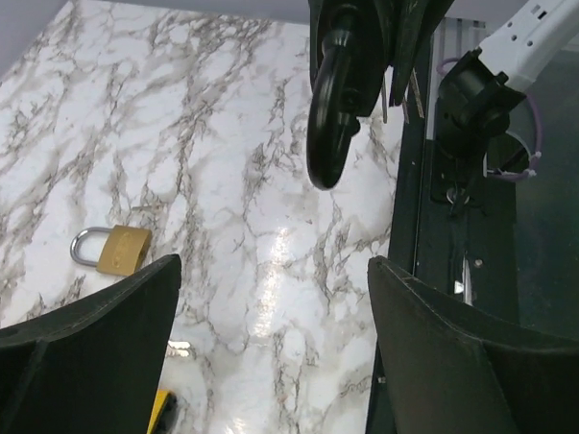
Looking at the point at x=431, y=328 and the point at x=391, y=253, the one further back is the point at x=391, y=253.
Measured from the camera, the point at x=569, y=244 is 18.9 inches away.
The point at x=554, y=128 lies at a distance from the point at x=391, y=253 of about 13.5 inches.
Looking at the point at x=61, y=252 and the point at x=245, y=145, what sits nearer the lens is the point at x=61, y=252.
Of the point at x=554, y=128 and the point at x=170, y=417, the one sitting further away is the point at x=554, y=128.
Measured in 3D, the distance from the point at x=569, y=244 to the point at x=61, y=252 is 26.3 inches.
